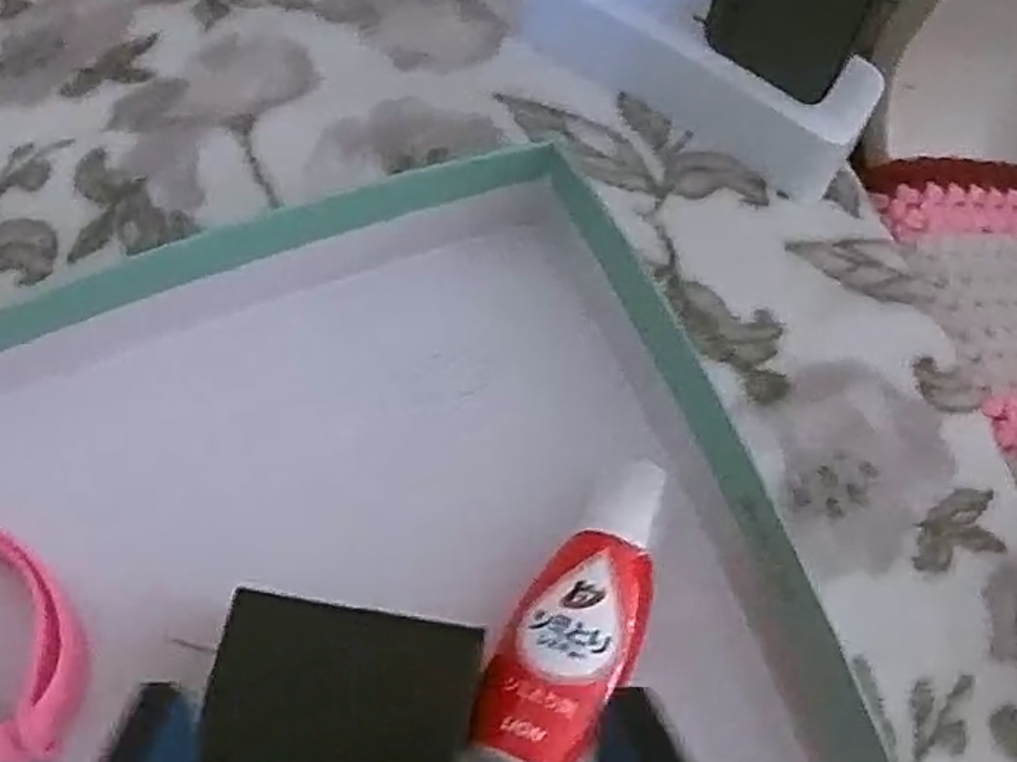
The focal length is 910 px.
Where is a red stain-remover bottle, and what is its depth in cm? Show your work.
Position in the image: (570, 646)
Edge pixels: (531, 588), (641, 642)
Size in the image = sqrt((641 - 531)**2 + (642 - 588)**2) = 123 px
Actual size ~ 2.6 cm
Depth = focal length * actual size / size in the image = 910 * 2.6 / 123 = 19.2 cm
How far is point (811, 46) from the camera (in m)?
0.21
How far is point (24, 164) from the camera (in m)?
0.25
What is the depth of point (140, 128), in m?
0.26
